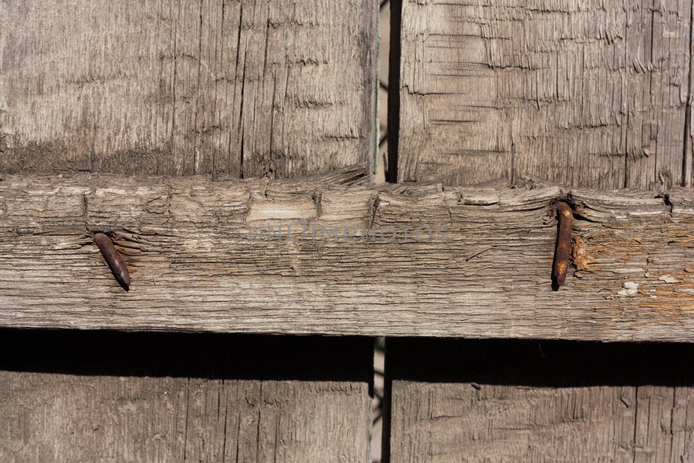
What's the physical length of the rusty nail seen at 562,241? approx. 1.0 inches
